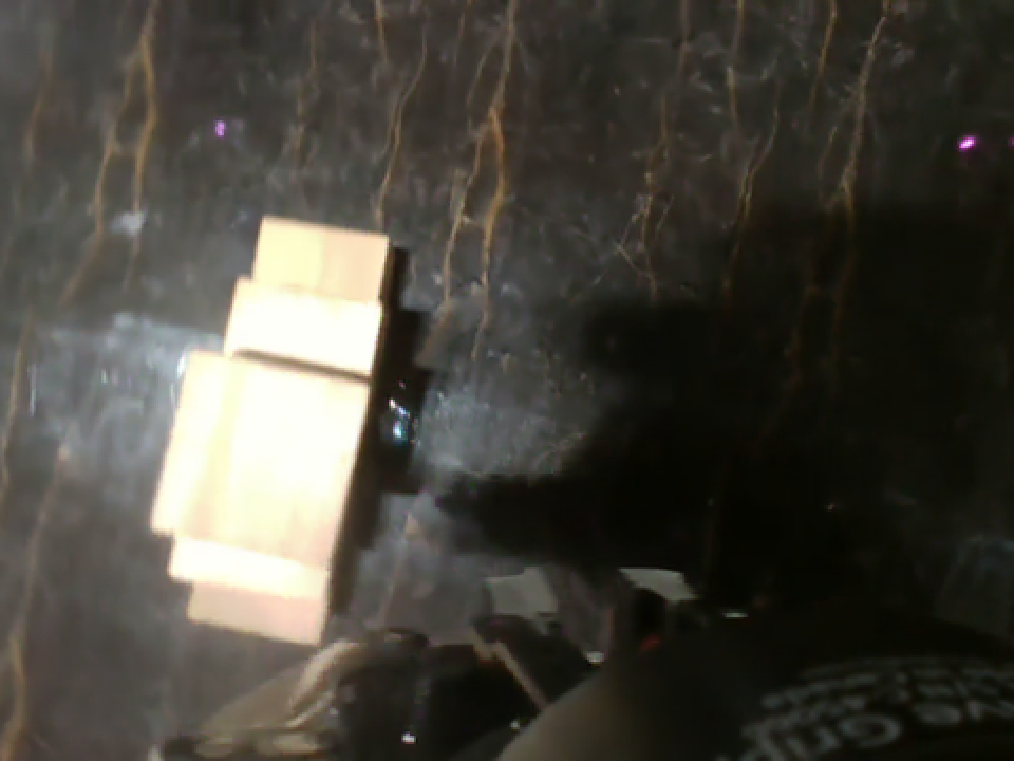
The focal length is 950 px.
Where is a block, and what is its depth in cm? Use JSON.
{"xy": [301, 326], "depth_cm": 30.0}
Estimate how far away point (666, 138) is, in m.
0.397
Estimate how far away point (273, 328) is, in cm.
30.1
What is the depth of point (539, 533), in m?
0.399
